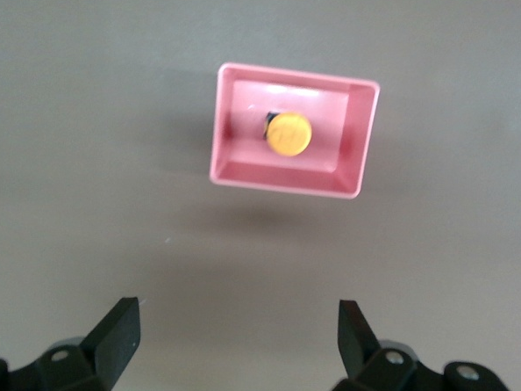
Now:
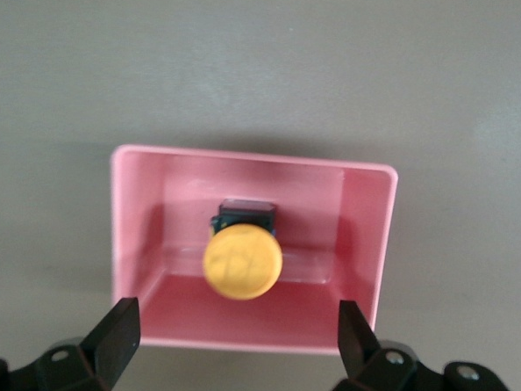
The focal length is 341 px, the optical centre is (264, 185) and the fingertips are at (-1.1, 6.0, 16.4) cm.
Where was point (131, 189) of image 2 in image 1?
[224, 92]
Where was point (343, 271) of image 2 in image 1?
[343, 161]
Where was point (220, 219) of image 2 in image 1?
[272, 115]
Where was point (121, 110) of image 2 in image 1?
[207, 48]
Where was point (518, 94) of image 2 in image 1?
[466, 50]
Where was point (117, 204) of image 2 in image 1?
[218, 100]
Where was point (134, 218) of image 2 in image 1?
[223, 112]
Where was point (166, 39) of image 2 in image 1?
[238, 2]
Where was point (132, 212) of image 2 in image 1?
[223, 108]
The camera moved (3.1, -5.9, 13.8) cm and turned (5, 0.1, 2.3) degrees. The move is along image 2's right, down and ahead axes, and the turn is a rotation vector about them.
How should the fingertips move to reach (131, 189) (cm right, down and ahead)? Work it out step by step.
In image 1: (224, 92)
Lens distortion: small
With the camera's turn undone = (224, 92) rotated by (-5, -0.1, -2.3) degrees = (221, 125)
Shift in x = 221 - 131 = 90 px
Pixels from centre = 221 - 264 = -43 px
Depth = (focal length * move right - pixels from centre * move ahead) / shift = (341 * 3.1 - (-43) * 13.8) / 90 = (1057.1 - (-593.4)) / 90 = 1650.5 / 90 = 18.3 cm
Right of the camera = (x - centre x) * depth / focal length = (131 - 264) * 18.3 / 341 = -7.1 cm
Down from the camera = (y - centre y) * depth / focal length = (189 - 185) * 18.3 / 341 = 0.2 cm
From the fingertips = (right, down, depth) - fingertips = (-7.1, 0.2, 18.3) - (-1.1, 6.0, 16.4) = (-6.0, -5.8, 1.9) cm
Between the fingers? no
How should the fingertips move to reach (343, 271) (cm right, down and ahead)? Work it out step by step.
In image 1: (343, 161)
Lens distortion: small
With the camera's turn undone = (343, 161) rotated by (-5, -0.1, -2.3) degrees = (342, 188)
Shift in y = 188 - 271 = -83 px
Pixels from centre = 188 - 185 = 3 px
Depth = (focal length * move down - pixels from centre * move ahead) / shift = (341 * (-5.9) - 3 * 13.8) / (-83) = (-2011.9 - 41.4) / (-83) = -2053.3 / (-83) = 24.7 cm
Right of the camera = (x - centre x) * depth / focal length = (343 - 264) * 24.7 / 341 = 5.7 cm
Down from the camera = (y - centre y) * depth / focal length = (271 - 185) * 24.7 / 341 = 6.2 cm
From the fingertips = (right, down, depth) - fingertips = (5.7, 6.2, 24.7) - (-1.1, 6.0, 16.4) = (6.8, 0.2, 8.3) cm
Between the fingers? no
